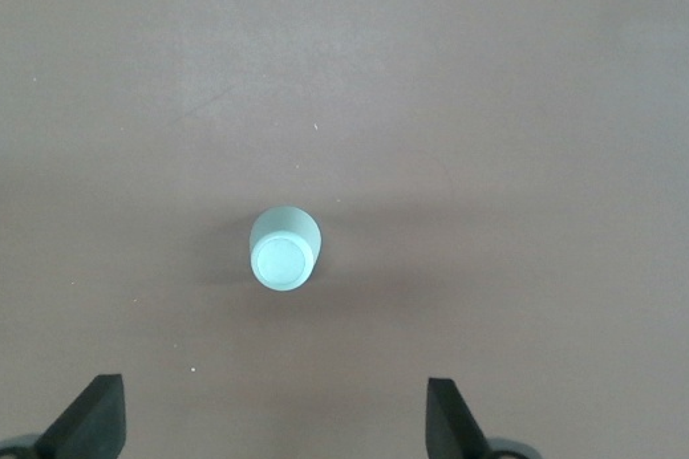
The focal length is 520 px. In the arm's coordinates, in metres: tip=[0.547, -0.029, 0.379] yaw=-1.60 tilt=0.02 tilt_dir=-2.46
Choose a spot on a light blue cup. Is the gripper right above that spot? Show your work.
Light blue cup: at (287, 234)
Where the gripper would land: (296, 220)
Offset right in the picture ~ -0.008 m
Offset up in the picture ~ -0.006 m
Picture right, in the arm's axes = (cos(yaw), sin(yaw)) = (cos(-1.60), sin(-1.60)) = (-0.029, -1.000)
Picture up, in the arm's axes = (-sin(yaw), cos(yaw)) = (1.000, -0.029)
Move = offset right * picture right + offset up * picture up = -0.008 * (-0.029, -1.000) + (-0.006) * (1.000, -0.029) = (-0.006, 0.008) m
New position = tip + move = (0.547, -0.029) + (-0.006, 0.008) = (0.541, -0.021) m
Distance to move = sqrt((-0.006)**2 + 0.008**2) = 0.010 m
Lined up (within 0.02 m)? 0.010 < 0.02, so yes
